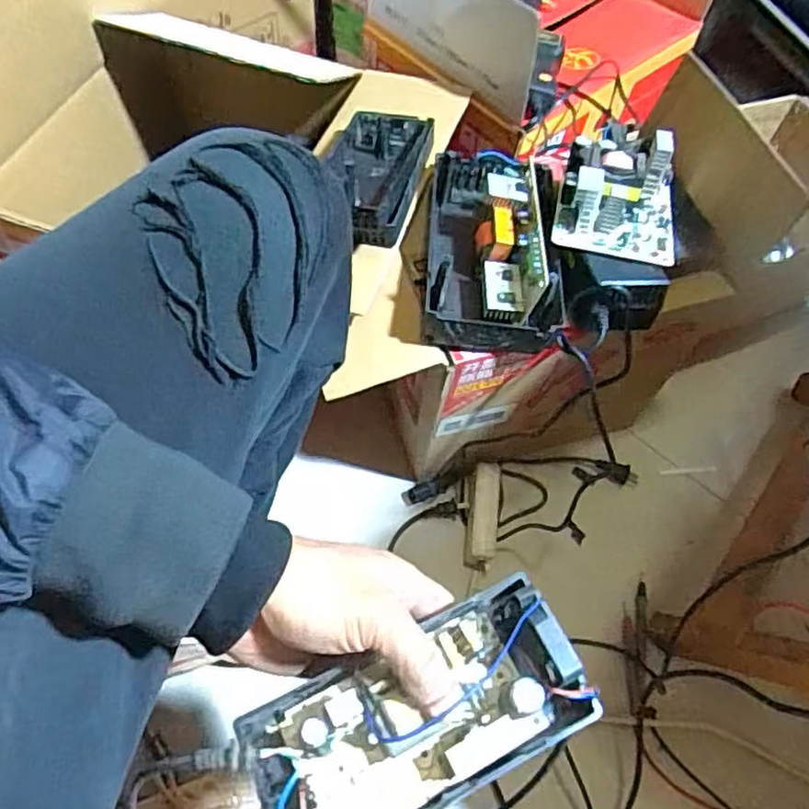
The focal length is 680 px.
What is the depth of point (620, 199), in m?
0.629
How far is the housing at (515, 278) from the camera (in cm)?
65.7
